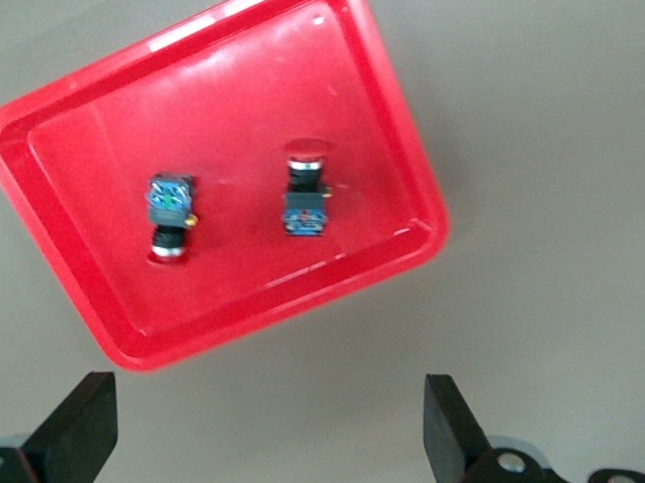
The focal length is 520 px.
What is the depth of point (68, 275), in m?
0.456
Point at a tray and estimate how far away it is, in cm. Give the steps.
Position in the image: (247, 74)
Opposite edges: (45, 256), (404, 96)
Size in pixels = √((404 - 45)² + (256 - 96)²) = 393 px
Actual size ≈ 33.2 cm
Distance = focal length · actual size / size in pixels = 520 · 33.2 / 393 = 43.9 cm
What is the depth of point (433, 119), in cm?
45.3
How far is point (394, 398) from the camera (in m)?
0.524
